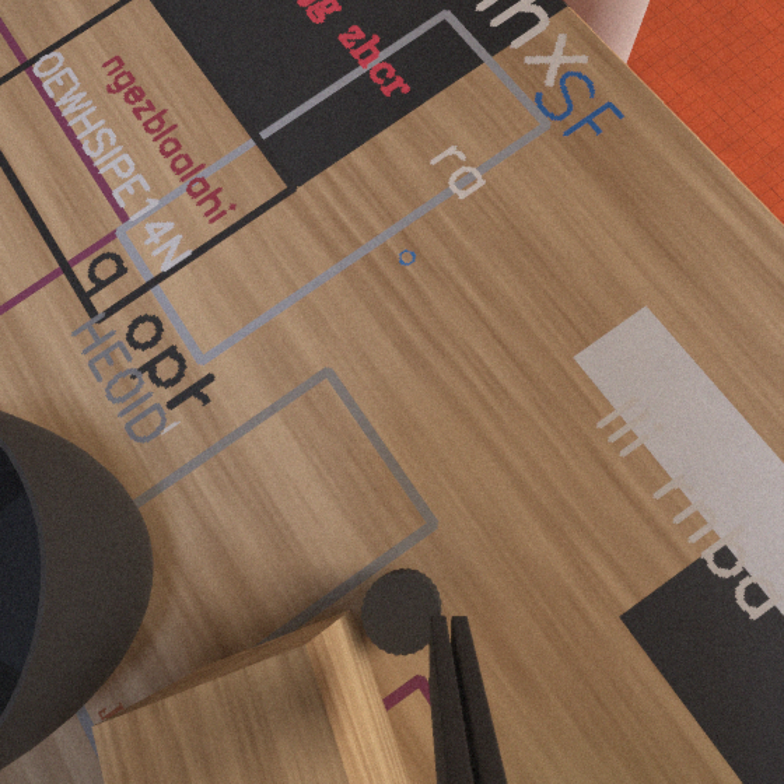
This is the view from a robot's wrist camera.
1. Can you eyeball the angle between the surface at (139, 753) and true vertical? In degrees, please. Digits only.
90
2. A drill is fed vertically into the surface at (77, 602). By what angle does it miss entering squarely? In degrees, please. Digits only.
89
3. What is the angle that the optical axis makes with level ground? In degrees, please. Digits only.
76
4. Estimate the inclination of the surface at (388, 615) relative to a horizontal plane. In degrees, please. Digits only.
0
